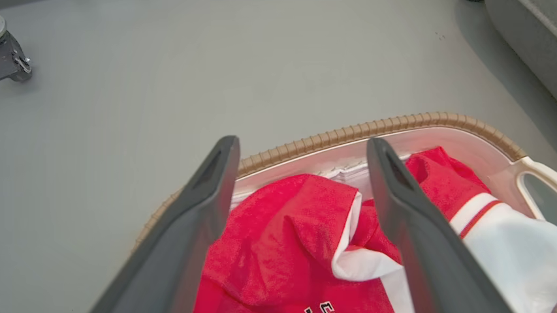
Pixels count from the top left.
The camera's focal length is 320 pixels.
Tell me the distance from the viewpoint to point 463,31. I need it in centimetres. ~49.3 centimetres
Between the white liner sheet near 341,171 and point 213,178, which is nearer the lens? Point 213,178
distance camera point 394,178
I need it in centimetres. ~8.7 centimetres
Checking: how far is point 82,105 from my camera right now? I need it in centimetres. ~41.5 centimetres
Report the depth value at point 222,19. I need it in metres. ~0.484 metres
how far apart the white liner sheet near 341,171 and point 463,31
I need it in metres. ~0.400 metres
